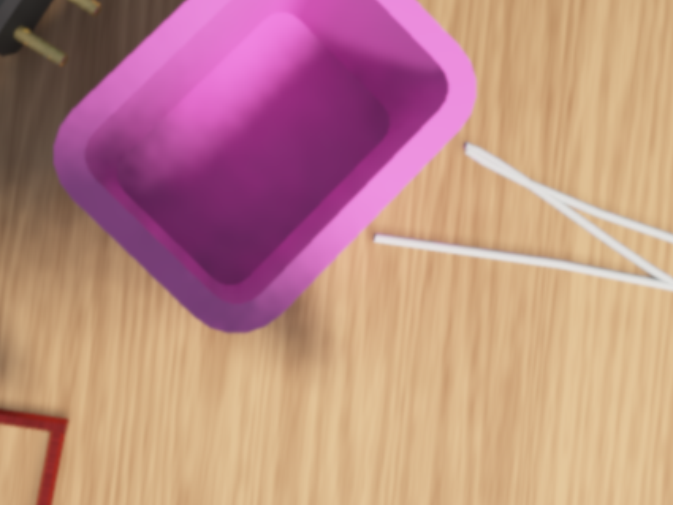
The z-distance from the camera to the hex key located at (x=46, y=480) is 20.1 cm.
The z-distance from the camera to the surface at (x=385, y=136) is 21.9 cm.
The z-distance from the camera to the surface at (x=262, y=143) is 21.2 cm.
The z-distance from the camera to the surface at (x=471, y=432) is 23.3 cm.
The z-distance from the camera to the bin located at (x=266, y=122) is 21.2 cm.
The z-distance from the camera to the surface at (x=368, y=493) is 22.6 cm.
